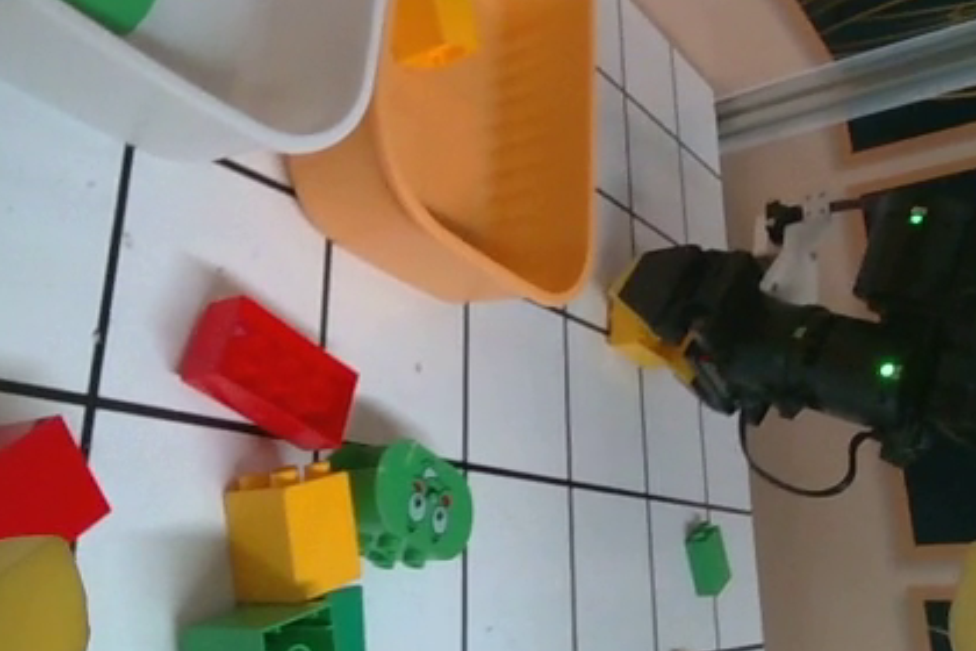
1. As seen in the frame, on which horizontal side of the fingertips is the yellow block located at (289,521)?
Left
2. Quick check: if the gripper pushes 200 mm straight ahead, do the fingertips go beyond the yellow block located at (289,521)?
Yes
